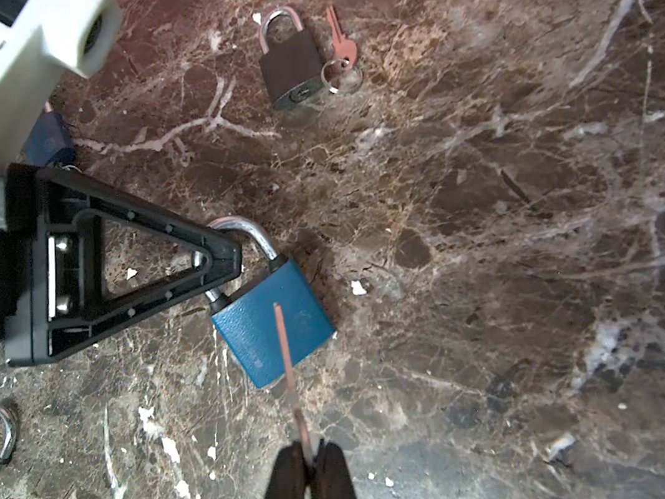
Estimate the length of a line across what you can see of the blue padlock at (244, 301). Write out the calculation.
Physical size ≈ 4.4 cm
Edges: (213, 322), (298, 267)
Size in pixels = √((298 − 213)² + (322 − 267)²) = 101 px
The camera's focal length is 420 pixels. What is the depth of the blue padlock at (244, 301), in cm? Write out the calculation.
Distance = focal length × physical size / size in pixels = 420 × 4.4 / 101 = 18.3 cm
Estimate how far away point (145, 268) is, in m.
0.258
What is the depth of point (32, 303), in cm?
14.7
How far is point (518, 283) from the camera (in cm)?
17.0
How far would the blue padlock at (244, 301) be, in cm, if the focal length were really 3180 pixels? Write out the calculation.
Distance = focal length × physical size / size in pixels = 3180 × 4.4 / 101 = 138.5 cm
